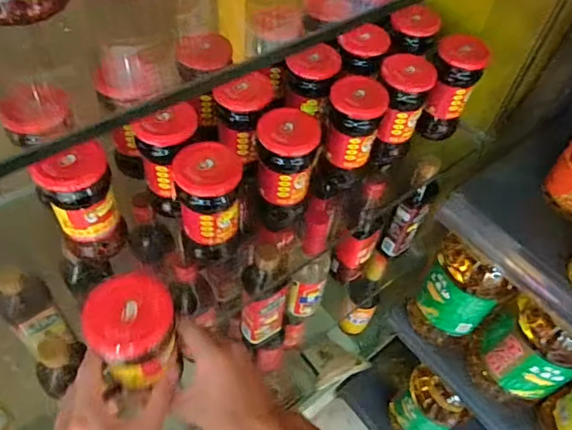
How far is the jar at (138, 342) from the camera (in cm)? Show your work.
Edges: (117, 274), (145, 390)
True size: about 9.8 cm
Size in pixels = sqrt((145 - 117)^2 + (390 - 274)^2) = 119 px
Focal length: about 490 px
Distance = focal length * true size / size in pixels = 490 * 9.8 / 119 = 40.4 cm
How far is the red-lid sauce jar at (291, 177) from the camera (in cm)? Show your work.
Edges: (289, 107), (289, 228)
True size: about 13.5 cm
Size in pixels = 228 - 107 = 121 px
Distance = focal length * true size / size in pixels = 490 * 13.5 / 121 = 54.7 cm
